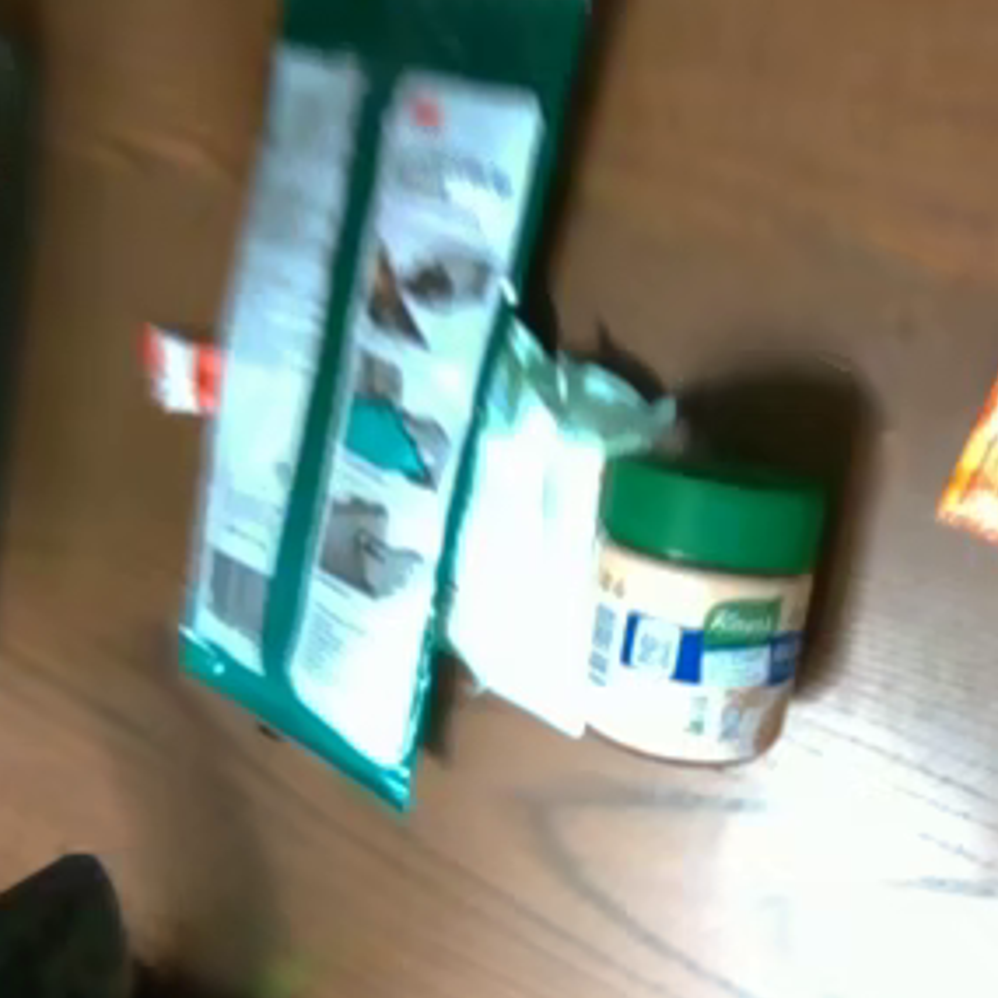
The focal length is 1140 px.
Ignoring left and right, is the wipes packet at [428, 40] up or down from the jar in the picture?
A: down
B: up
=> B
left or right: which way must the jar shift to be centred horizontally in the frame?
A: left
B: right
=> A
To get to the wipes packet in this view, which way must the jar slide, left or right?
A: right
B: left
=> B
